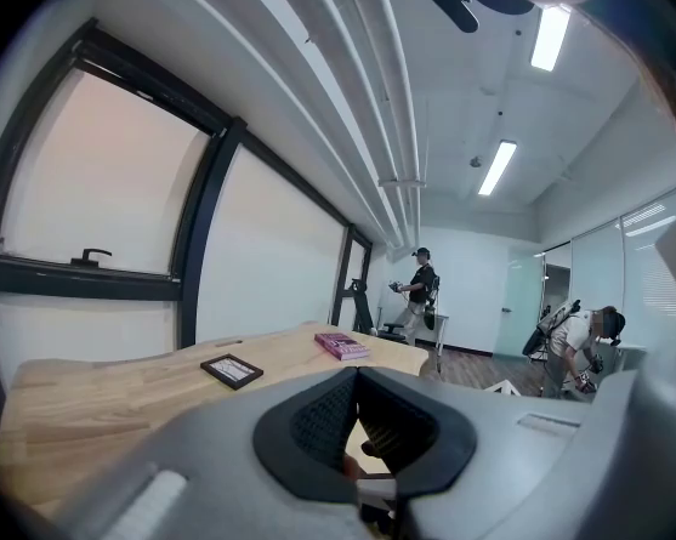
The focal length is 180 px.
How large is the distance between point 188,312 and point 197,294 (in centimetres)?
9.5

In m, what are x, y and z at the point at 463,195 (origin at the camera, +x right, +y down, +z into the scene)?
(2.765, -1.715, 3.436)

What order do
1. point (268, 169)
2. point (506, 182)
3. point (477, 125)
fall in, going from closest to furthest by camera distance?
point (268, 169), point (477, 125), point (506, 182)

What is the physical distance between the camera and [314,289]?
1927 millimetres

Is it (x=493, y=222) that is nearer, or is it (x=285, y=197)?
(x=285, y=197)

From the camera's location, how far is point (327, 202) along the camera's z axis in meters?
1.818

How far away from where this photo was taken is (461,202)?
11.747ft

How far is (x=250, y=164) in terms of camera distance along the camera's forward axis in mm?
1032

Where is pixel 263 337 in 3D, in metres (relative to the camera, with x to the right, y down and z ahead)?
(-0.348, 0.311, 0.797)

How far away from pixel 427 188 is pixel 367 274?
8.115ft

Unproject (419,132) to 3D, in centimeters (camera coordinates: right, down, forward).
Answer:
(114.3, -204.7, 219.9)

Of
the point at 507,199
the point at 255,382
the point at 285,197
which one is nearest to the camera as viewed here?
the point at 255,382

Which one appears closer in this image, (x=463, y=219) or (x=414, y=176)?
(x=414, y=176)

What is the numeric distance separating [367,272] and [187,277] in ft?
9.027

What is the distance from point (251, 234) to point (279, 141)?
1.994 ft

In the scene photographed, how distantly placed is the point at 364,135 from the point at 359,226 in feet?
4.820

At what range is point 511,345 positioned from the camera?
258.8 cm

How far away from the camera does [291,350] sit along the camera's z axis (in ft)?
2.367

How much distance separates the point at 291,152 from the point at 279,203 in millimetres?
380

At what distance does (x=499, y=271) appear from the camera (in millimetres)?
2998

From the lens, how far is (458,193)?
341.7 cm

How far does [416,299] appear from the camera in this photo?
8.446ft

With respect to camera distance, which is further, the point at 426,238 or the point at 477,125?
the point at 426,238
